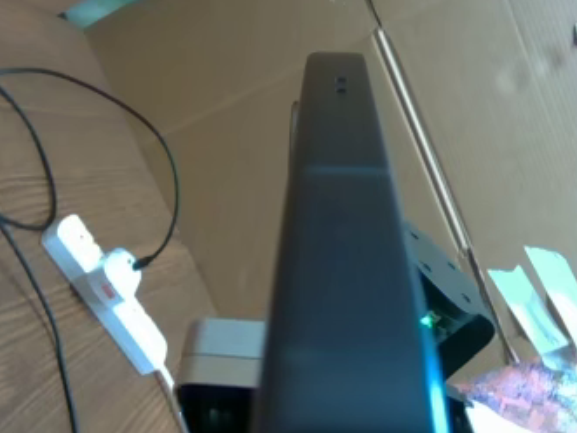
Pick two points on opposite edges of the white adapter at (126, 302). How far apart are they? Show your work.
Real span ≈ 19.9 cm
Edge pixels: (62, 218), (165, 353)
Span in pixels = √((165 - 62)² + (353 - 218)²) = 170 px
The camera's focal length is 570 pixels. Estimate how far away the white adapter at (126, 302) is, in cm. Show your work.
Depth = focal length × real span / span in pixels = 570 × 19.9 / 170 = 66.7 cm
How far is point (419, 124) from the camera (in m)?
0.904
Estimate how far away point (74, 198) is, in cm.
69.9
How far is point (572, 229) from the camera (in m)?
0.919
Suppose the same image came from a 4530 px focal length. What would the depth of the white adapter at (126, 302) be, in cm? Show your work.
Depth = focal length × real span / span in pixels = 4530 × 19.9 / 170 = 530.3 cm
